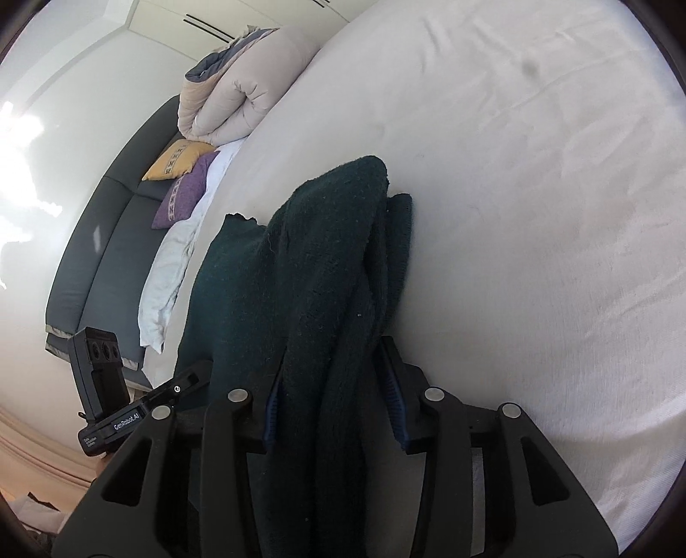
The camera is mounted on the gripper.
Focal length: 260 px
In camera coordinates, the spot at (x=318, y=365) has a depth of 9 centimetres.
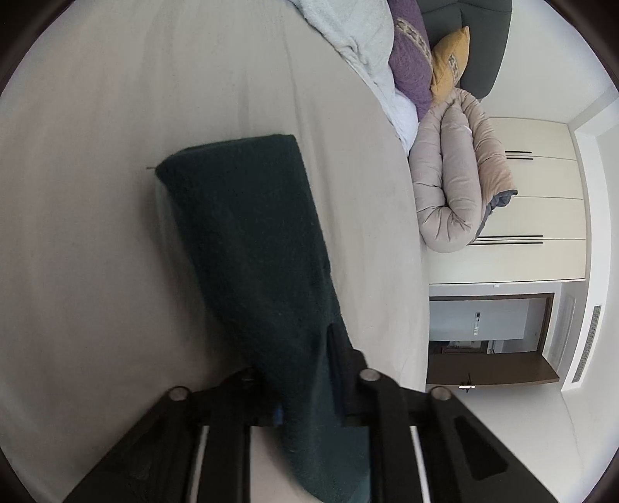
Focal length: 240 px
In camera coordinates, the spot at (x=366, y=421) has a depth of 7 centimetres.
